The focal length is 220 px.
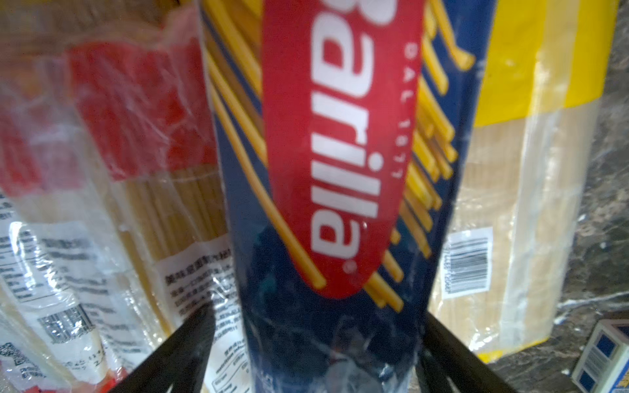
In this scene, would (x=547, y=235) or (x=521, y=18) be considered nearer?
(x=521, y=18)

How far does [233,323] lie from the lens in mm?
99

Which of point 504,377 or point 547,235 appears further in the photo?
point 504,377

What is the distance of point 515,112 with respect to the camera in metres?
0.085

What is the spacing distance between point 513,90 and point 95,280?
0.175 metres

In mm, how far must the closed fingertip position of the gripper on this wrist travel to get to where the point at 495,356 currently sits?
129

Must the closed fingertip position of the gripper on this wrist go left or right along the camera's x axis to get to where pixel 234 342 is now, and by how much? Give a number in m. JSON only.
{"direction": "left", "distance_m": 0.034}

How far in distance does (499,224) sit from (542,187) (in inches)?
0.85

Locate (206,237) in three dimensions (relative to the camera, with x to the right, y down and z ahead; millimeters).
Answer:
(-39, 17, 85)

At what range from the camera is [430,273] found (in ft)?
0.218

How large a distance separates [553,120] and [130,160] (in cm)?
15.6

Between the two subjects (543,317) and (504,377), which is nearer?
(543,317)

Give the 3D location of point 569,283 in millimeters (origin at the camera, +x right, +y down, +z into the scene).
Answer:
(174, 58, 147)

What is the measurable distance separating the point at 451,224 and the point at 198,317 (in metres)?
0.117

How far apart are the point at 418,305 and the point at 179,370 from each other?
79 millimetres

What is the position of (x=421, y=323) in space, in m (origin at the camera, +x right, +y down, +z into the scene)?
(0.038, 0.042, 0.074)

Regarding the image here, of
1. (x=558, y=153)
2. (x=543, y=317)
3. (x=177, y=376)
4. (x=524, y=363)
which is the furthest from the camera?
(x=524, y=363)

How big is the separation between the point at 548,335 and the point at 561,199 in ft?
0.295

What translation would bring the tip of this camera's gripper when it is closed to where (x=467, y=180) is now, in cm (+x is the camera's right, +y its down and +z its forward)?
(7.0, -5.4, 0.2)

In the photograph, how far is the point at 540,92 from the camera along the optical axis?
0.082 metres

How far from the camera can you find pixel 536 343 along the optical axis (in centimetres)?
13.3

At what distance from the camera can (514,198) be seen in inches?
3.88

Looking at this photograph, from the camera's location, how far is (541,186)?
0.097 metres

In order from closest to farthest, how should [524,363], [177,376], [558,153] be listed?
[177,376] < [558,153] < [524,363]

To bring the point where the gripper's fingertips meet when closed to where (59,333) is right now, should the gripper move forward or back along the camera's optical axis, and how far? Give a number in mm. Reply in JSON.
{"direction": "forward", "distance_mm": 38}

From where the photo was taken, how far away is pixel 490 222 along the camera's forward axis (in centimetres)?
10.4

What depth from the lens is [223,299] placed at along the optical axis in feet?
0.309
